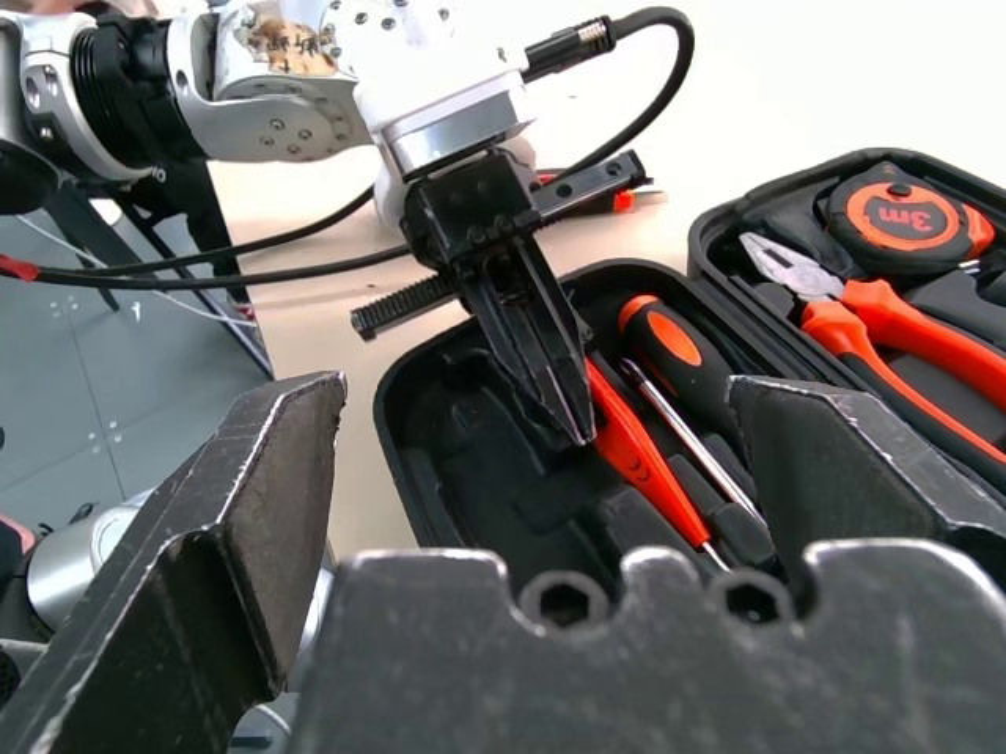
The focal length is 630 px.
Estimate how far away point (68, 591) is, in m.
0.323
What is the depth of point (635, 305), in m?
0.254
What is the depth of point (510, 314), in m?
0.217
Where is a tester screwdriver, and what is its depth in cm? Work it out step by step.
Position in the image: (626, 454)
Edges: (629, 483), (664, 459)
Span in pixels = √((664 - 629)² + (483 - 459)²) = 42 px
Real span ≈ 1.4 cm
Depth = focal length × real span / span in pixels = 630 × 1.4 / 42 = 21.0 cm
